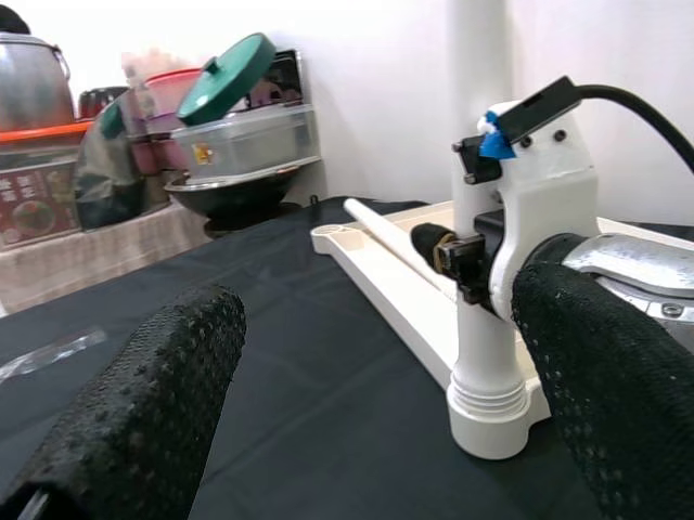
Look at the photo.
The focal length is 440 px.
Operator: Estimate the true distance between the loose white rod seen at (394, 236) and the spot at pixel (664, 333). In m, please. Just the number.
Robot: 0.50
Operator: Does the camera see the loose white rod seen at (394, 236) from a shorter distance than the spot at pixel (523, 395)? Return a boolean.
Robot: false
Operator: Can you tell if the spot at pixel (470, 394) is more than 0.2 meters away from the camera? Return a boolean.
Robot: true
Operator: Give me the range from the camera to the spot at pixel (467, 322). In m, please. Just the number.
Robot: 0.27
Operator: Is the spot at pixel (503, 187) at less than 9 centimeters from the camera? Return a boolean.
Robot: false
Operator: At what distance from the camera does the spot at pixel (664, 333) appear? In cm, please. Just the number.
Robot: 7
